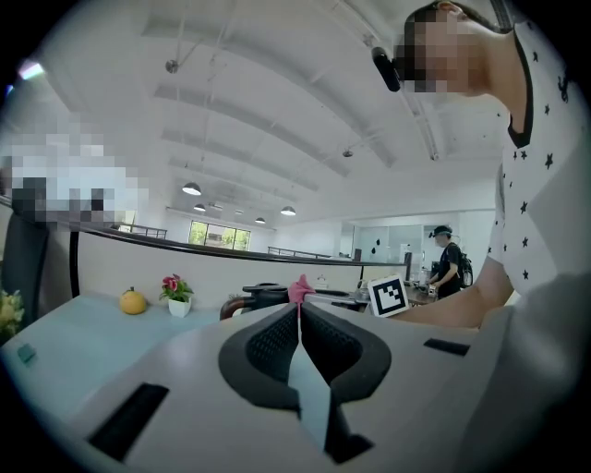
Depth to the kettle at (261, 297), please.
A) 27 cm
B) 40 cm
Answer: A
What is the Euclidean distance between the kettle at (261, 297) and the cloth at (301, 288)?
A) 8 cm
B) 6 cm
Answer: A
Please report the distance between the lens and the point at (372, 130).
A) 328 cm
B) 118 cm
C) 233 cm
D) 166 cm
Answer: C
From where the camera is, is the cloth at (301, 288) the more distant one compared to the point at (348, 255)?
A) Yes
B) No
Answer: B
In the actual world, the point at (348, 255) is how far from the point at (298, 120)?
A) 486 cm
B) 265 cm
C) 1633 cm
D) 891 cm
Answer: A
